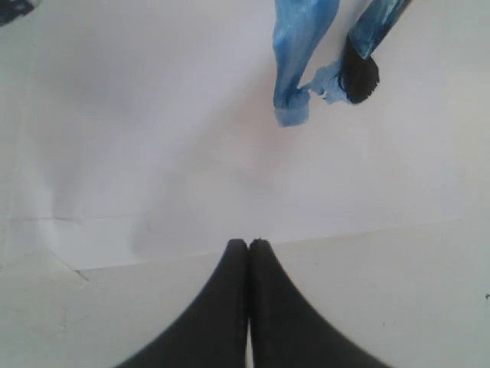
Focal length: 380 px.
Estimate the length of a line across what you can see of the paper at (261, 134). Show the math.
True span ≈ 20.3 cm
Opposite edges: (22, 134), (452, 134)
Apparent span = 452 - 22 = 430 px
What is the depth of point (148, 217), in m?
0.14
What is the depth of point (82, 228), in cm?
13.2
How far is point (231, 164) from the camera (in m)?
0.15
